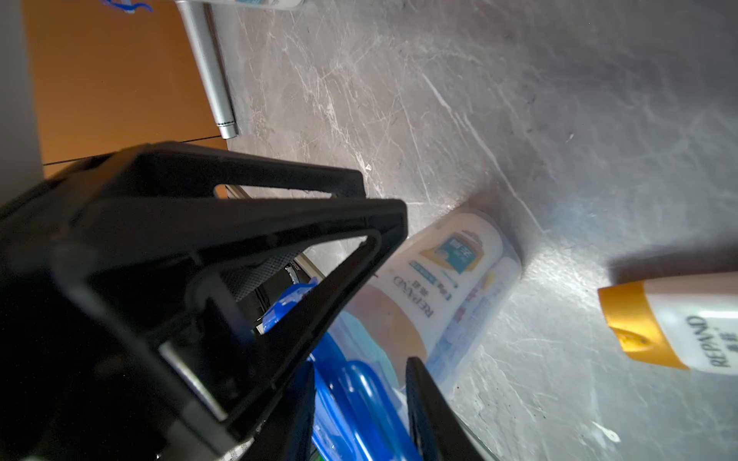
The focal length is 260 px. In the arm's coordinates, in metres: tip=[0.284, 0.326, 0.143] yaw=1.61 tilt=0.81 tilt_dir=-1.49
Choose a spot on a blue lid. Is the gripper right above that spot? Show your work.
Blue lid: at (351, 391)
Going straight down, the gripper lands at: (373, 361)
Gap right in the image ≈ 0.002 m
Gap up in the image ≈ -0.002 m
Image right, in the arm's axes = (cos(yaw), sin(yaw)) = (cos(1.61), sin(1.61)) = (-0.039, 0.999)
Image up, in the arm's axes = (-sin(yaw), cos(yaw)) = (-0.999, -0.039)
Move = gap right · image right + gap up · image up = 0.002 · (-0.039, 0.999) + (-0.002) · (-0.999, -0.039) = (0.002, 0.002) m
Goal = tip + move = (0.284, 0.326) + (0.002, 0.002) = (0.286, 0.328) m
Distance to move = √(0.002² + 0.002²) = 0.003 m
Lined up (within 0.02 m)? 0.003 < 0.02, so yes
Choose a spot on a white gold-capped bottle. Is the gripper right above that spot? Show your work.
White gold-capped bottle: at (439, 271)
Going straight down, the gripper lands at: (373, 361)
Gap right in the image ≈ -0.008 m (measured parallel to the ground, though from here the point appears right of the landing spot)
Gap up in the image ≈ 0.004 m
Image right, in the arm's axes = (cos(yaw), sin(yaw)) = (cos(1.61), sin(1.61)) = (-0.039, 0.999)
Image up, in the arm's axes = (-sin(yaw), cos(yaw)) = (-0.999, -0.039)
Move = gap right · image right + gap up · image up = -0.008 · (-0.039, 0.999) + 0.004 · (-0.999, -0.039) = (-0.004, -0.008) m
Goal = tip + move = (0.284, 0.326) + (-0.004, -0.008) = (0.280, 0.318) m
Distance to move = √((-0.004)² + (-0.008)²) = 0.009 m
Lined up (within 0.02 m)? 0.009 < 0.02, so yes
